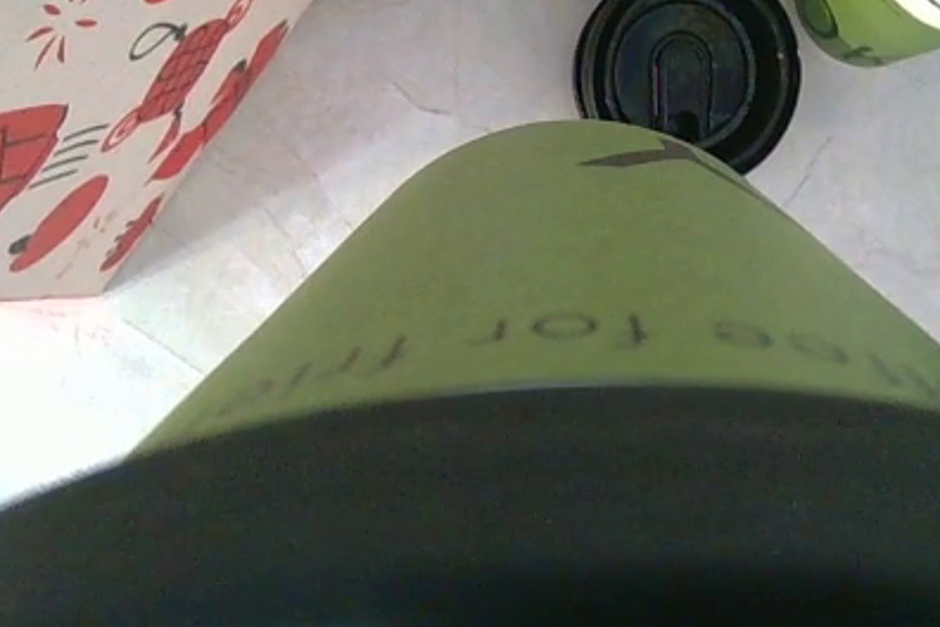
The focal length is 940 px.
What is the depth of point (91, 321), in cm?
37.2
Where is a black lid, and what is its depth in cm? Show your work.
Position in the image: (687, 51)
Edges: (591, 17), (799, 91)
Apparent size = sqrt((799 - 591)^2 + (91 - 17)^2) = 221 px
Actual size ≈ 9.2 cm
Depth = focal length * actual size / apparent size = 940 * 9.2 / 221 = 39.1 cm
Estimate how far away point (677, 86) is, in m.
0.389
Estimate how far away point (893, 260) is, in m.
0.430
